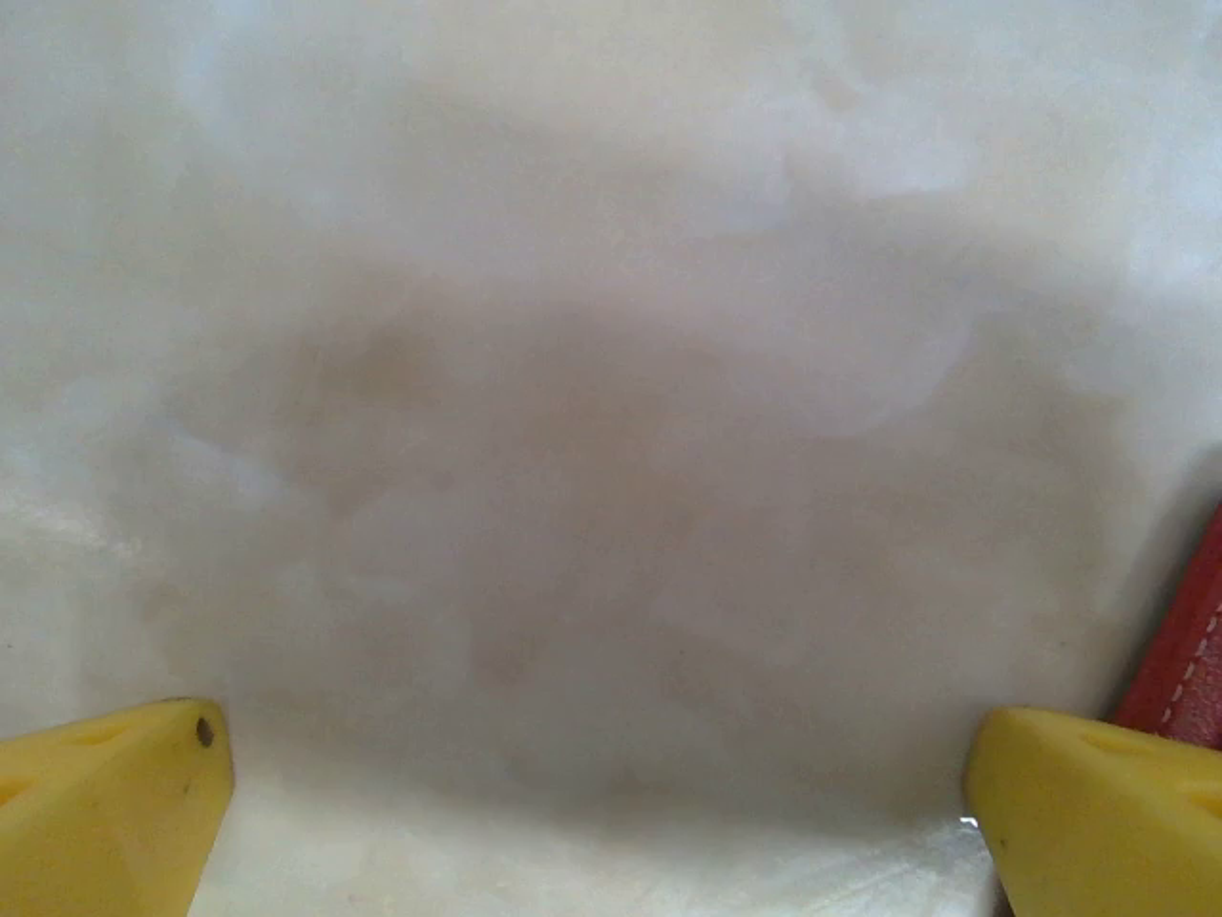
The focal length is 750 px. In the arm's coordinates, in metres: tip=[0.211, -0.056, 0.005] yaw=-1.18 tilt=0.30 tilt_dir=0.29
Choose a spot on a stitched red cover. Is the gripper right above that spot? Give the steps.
Stitched red cover: pixel (1173, 698)
Where the gripper would land: (604, 739)
Error right in the image ≈ 0.066 m
Error up in the image ≈ 0.008 m
Image right, in the arm's axes = (cos(yaw), sin(yaw)) = (cos(-1.18), sin(-1.18)) = (0.381, -0.925)
Image up, in the arm's axes = (-sin(yaw), cos(yaw)) = (0.925, 0.381)
Move = error right · image right + error up · image up = 0.066 · (0.381, -0.925) + 0.008 · (0.925, 0.381) = (0.033, -0.058) m
New position = tip + move = (0.211, -0.056) + (0.033, -0.058) = (0.244, -0.114) m
Length of the move = √(0.033² + (-0.058)²) = 0.067 m
Lined up (within 0.02 m)? 0.067 ≥ 0.02, so no
